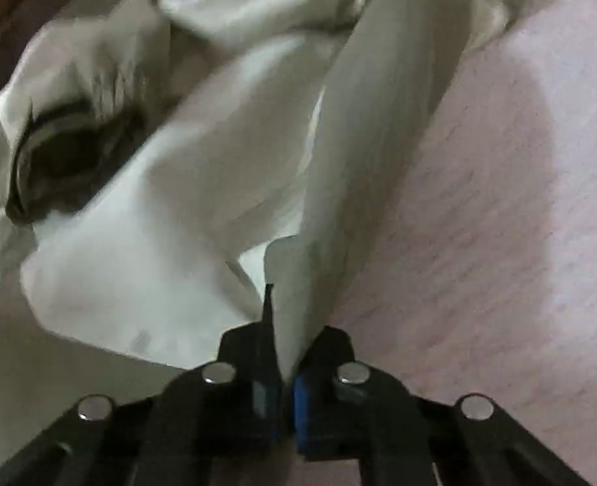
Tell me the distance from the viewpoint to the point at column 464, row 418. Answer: 7.0 centimetres, roughly.
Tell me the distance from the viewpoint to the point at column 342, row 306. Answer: 17.7 centimetres, roughly.
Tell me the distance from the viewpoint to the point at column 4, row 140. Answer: 26.6 centimetres, roughly.
